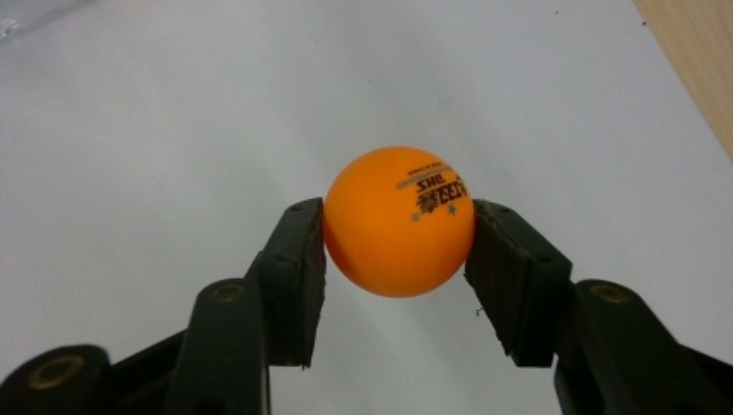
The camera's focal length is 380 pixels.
### Let me know the depth of the orange ball at (x=398, y=222). Report lengths in centimetres.
7.2

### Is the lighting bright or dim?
Somewhat dim

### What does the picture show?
A black two-fingered gripper holds an orange table tennis ball above a white surface.

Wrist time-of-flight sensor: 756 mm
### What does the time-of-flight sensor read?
756 mm

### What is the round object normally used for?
Playing table tennis

